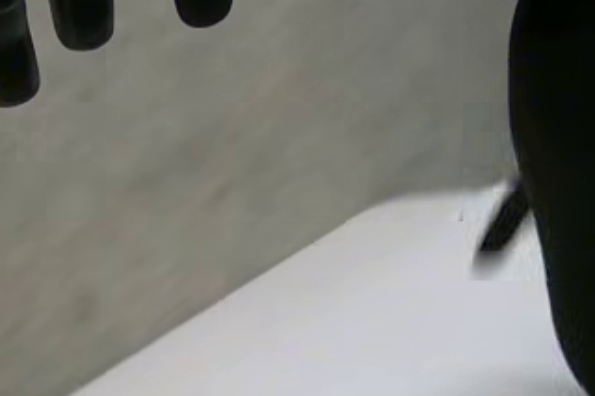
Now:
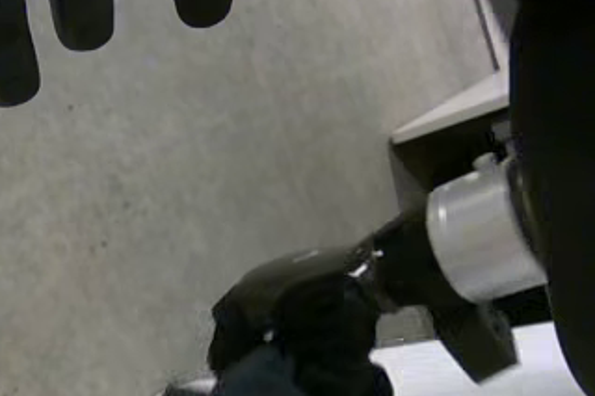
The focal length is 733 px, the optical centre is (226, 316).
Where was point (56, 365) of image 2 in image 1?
[269, 167]
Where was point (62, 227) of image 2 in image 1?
[284, 27]
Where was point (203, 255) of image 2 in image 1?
[428, 68]
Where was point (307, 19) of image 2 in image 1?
out of view
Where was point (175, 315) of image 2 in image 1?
[392, 129]
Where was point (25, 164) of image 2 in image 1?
out of view
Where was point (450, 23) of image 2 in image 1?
out of view
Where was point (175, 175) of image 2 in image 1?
out of view
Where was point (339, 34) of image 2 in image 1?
out of view
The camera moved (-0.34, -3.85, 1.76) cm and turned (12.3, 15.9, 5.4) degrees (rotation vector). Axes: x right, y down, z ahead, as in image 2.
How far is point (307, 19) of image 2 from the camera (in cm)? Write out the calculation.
Match in image 1: out of view, so can't triangulate
Depth ≈ 147.5 cm
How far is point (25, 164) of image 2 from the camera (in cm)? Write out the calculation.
Match in image 1: out of view, so can't triangulate
Depth ≈ 86.1 cm
